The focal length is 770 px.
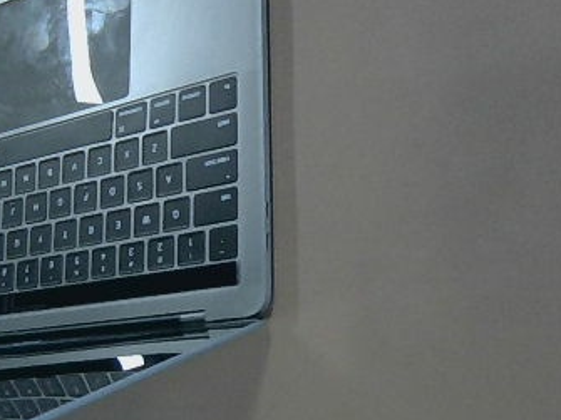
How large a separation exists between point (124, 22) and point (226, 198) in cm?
12.9

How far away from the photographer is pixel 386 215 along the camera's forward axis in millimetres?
331

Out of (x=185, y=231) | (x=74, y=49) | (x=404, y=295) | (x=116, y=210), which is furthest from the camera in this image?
(x=74, y=49)

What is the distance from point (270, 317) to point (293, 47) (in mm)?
129

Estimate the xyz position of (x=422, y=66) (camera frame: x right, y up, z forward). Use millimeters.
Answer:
(62, 62, 337)

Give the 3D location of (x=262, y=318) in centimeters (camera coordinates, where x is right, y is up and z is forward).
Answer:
(-0.8, -4.9, 34.9)

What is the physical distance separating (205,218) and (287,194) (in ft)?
0.138

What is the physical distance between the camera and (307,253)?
34.8 cm

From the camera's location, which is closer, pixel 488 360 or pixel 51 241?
pixel 488 360

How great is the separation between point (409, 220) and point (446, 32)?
82 millimetres

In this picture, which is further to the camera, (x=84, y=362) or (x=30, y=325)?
(x=30, y=325)

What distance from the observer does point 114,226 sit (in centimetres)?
40.3

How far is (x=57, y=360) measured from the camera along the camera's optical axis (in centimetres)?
40.7

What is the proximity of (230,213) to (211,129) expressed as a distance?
4.5 cm

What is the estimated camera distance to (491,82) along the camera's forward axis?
1.045 ft

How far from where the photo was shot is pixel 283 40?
14.99 inches

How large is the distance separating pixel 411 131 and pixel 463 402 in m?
0.117

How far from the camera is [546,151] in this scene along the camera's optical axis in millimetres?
299

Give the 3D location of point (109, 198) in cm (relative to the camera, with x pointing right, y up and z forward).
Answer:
(-8.8, 0.6, 41.0)

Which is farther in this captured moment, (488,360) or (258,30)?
(258,30)

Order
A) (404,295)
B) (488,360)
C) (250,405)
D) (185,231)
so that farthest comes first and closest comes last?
(185,231) → (250,405) → (404,295) → (488,360)

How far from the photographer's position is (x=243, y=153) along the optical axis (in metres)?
0.368

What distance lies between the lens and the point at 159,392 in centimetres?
37.6
